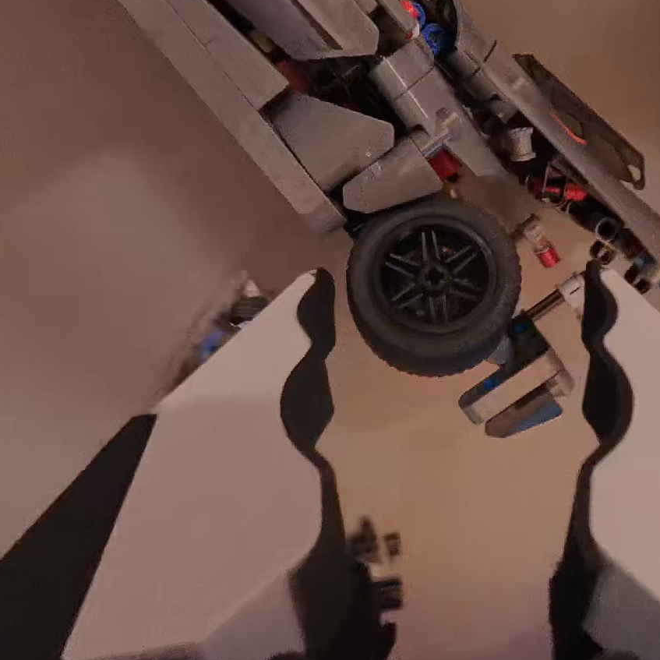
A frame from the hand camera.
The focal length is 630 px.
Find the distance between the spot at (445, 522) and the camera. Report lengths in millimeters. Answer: About 325 millimeters
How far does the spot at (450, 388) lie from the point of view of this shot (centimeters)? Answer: About 30.1 centimeters
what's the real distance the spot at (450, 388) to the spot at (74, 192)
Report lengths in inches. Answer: About 7.0 inches
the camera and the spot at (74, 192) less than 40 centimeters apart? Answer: Yes
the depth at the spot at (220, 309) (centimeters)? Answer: About 28.4 centimeters
